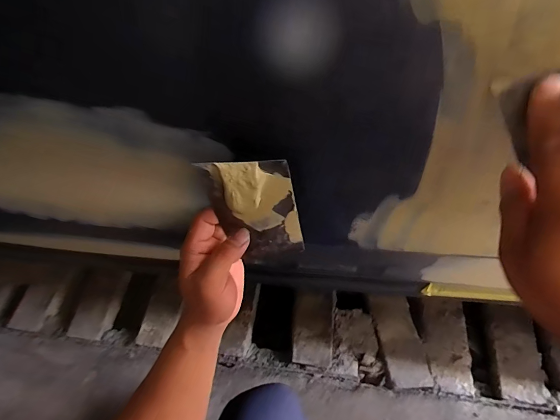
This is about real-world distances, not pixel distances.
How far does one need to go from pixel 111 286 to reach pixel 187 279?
834mm

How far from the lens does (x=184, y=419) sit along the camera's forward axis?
330 millimetres

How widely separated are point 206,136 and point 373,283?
1.179ft

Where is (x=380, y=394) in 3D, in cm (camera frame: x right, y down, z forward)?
(23.6, 43.6, 79.7)

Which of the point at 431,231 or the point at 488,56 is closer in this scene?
the point at 488,56

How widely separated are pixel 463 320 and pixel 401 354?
20.9 cm

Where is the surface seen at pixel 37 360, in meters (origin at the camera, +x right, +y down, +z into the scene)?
(-0.643, 0.399, 0.895)

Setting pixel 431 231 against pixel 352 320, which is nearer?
pixel 431 231

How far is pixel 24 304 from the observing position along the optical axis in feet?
3.200

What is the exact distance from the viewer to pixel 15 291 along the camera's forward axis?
98.7cm

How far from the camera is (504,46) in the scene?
7.49 inches

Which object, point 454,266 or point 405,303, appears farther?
point 405,303

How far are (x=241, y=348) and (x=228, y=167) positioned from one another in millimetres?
743

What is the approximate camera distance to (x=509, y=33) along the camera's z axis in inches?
7.29

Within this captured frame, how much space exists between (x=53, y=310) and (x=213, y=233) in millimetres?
953

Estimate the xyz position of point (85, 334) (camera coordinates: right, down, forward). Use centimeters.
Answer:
(-55.1, 35.4, 96.0)

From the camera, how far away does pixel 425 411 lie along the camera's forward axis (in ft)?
2.505

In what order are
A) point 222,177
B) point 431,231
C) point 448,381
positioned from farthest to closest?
point 448,381 > point 431,231 > point 222,177

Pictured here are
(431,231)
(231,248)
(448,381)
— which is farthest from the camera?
(448,381)

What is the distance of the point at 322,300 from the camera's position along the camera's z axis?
925 mm

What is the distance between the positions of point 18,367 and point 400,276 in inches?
38.64

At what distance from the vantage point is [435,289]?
0.492m

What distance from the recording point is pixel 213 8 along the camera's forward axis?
1.161 feet
